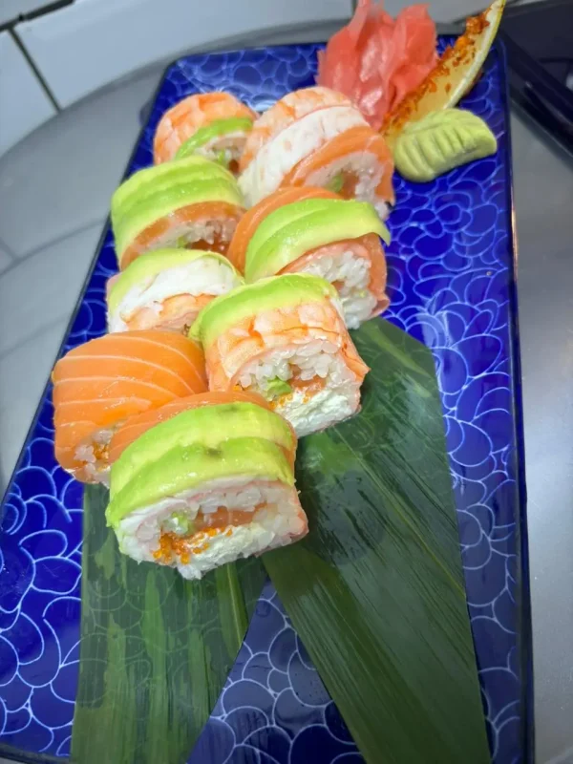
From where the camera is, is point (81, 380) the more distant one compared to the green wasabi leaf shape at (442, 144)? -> No
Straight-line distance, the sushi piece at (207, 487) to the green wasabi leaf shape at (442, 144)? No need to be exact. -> Approx. 153 millimetres
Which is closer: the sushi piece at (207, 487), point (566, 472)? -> The sushi piece at (207, 487)
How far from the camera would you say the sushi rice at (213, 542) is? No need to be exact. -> Approx. 233 millimetres
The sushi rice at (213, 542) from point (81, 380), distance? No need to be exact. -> Approx. 57 millimetres
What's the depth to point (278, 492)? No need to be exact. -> Approx. 223 millimetres
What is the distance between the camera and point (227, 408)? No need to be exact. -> Approx. 218 millimetres
